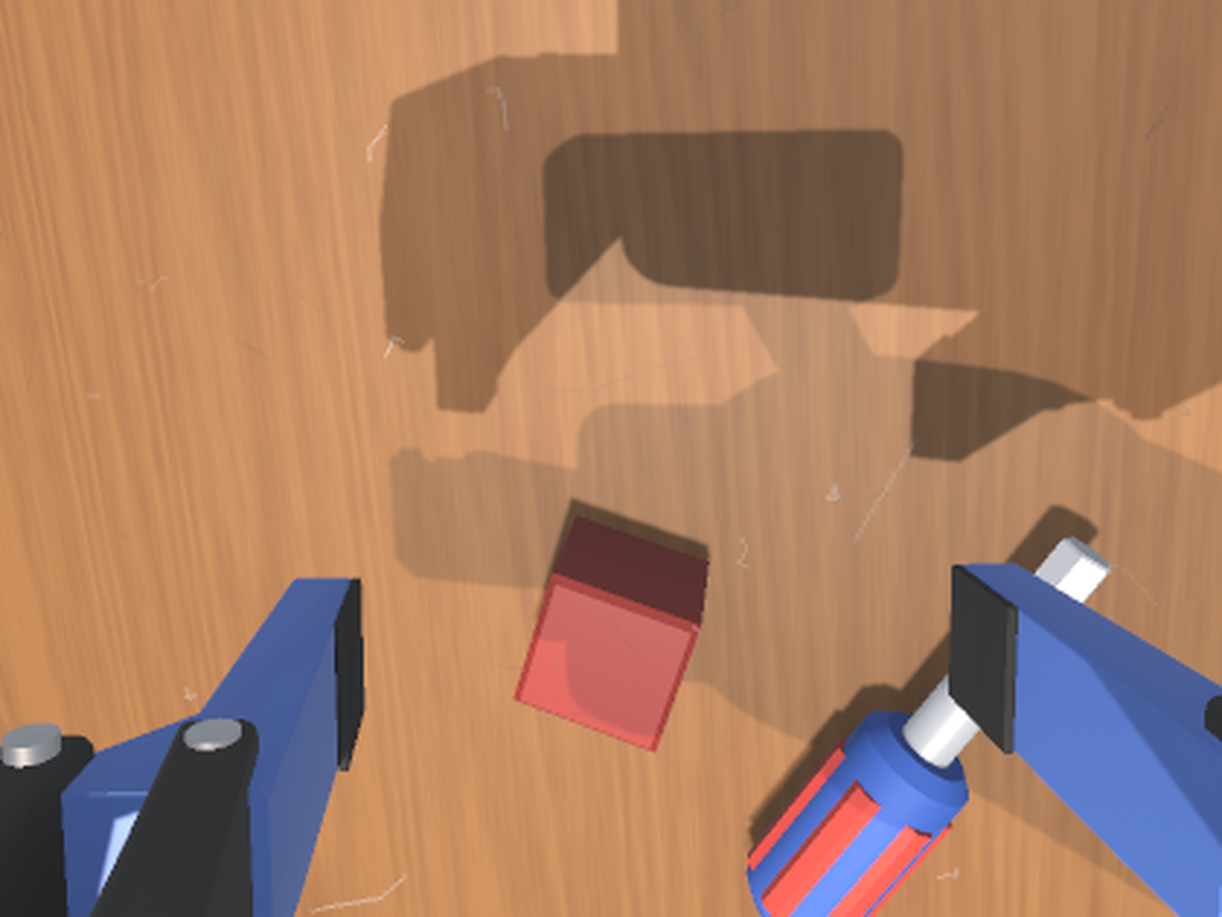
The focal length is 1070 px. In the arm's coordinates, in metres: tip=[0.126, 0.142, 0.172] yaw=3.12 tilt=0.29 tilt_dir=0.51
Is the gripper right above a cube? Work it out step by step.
Cube: pixel (615, 633)
Where the gripper would land: (696, 443)
Offset right in the image ≈ -0.011 m
Offset up in the image ≈ -0.027 m
Image right, in the arm's axes = (cos(yaw), sin(yaw)) = (cos(3.12), sin(3.12)) = (-1.000, 0.022)
Image up, in the arm's axes = (-sin(yaw), cos(yaw)) = (-0.022, -1.000)
Move = offset right * image right + offset up * image up = -0.011 * (-1.000, 0.022) + (-0.027) * (-0.022, -1.000) = (0.012, 0.027) m
New position = tip + move = (0.126, 0.142) + (0.012, 0.027) = (0.138, 0.169) m
Distance to move = sqrt(0.012^2 + 0.027^2) = 0.030 m
Lined up (within 0.02 m)? 0.030 >= 0.02, so no
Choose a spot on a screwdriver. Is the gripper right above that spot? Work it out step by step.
Screwdriver: pixel (877, 804)
Where the gripper would land: (696, 443)
Offset right in the image ≈ 0.035 m
Offset up in the image ≈ -0.059 m
Image right, in the arm's axes = (cos(yaw), sin(yaw)) = (cos(3.12), sin(3.12)) = (-1.000, 0.022)
Image up, in the arm's axes = (-sin(yaw), cos(yaw)) = (-0.022, -1.000)
Move = offset right * image right + offset up * image up = 0.035 * (-1.000, 0.022) + (-0.059) * (-0.022, -1.000) = (-0.034, 0.060) m
New position = tip + move = (0.126, 0.142) + (-0.034, 0.060) = (0.092, 0.202) m
Distance to move = sqrt((-0.034)^2 + 0.060^2) = 0.069 m
Lined up (within 0.02 m)? 0.069 >= 0.02, so no
